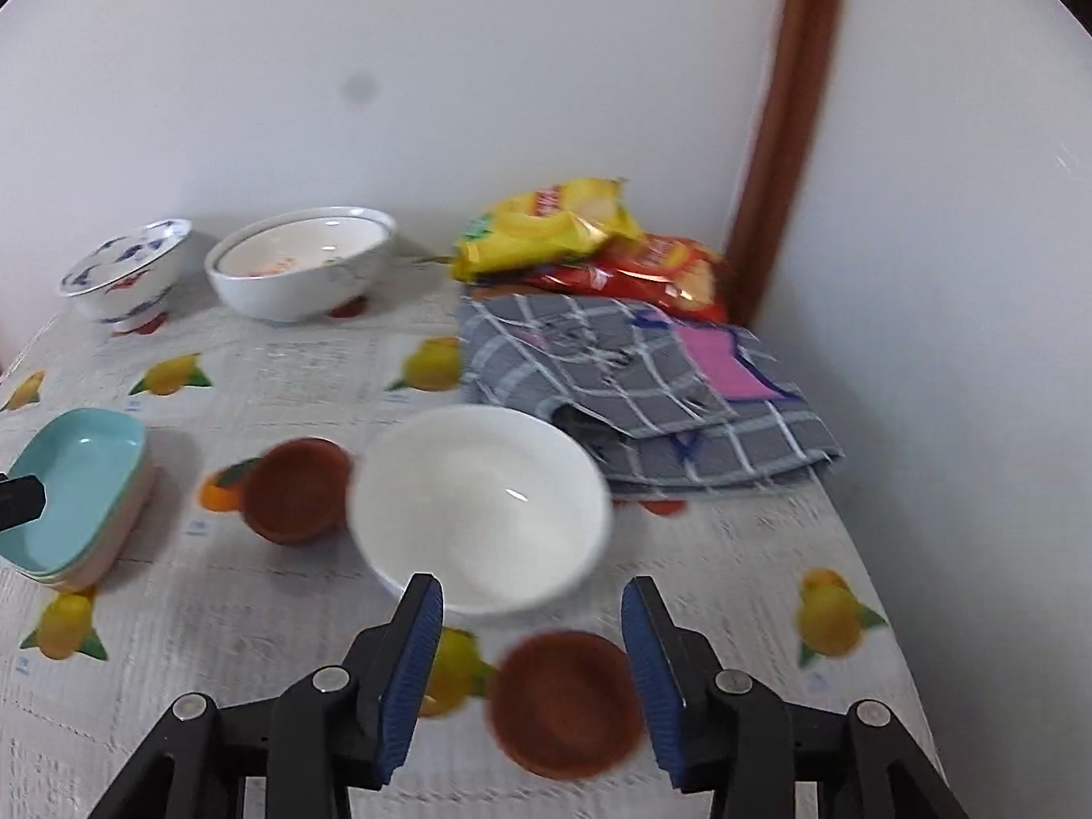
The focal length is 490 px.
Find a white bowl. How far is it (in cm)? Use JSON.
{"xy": [480, 498], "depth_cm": 27.4}
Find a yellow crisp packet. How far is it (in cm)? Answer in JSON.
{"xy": [568, 220], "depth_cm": 41.0}
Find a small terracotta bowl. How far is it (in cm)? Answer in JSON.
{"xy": [295, 487], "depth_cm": 26.4}
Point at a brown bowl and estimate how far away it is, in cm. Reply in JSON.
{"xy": [563, 713], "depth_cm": 19.9}
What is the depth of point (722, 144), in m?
0.483
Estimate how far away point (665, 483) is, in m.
0.305
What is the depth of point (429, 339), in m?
0.404
